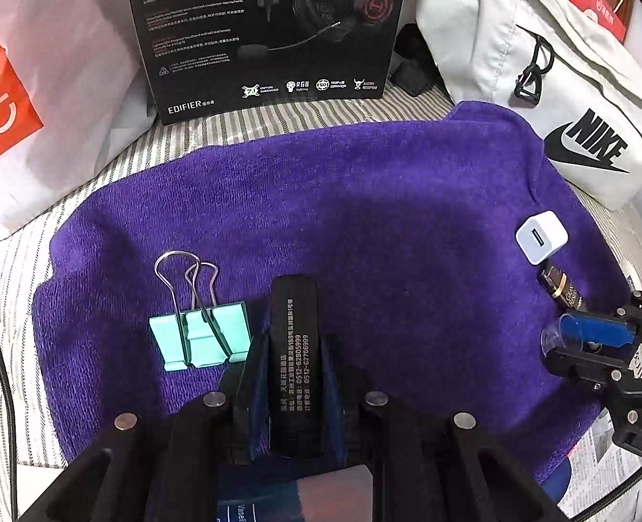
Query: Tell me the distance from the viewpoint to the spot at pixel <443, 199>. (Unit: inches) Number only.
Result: 7.1
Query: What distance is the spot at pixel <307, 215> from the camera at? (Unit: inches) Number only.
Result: 6.4
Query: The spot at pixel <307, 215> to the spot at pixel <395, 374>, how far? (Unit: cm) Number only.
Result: 9.5
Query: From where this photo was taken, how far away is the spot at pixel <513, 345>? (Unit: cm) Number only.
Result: 13.5
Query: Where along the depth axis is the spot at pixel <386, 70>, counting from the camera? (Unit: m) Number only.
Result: 0.227
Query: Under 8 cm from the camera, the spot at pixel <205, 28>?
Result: Nope
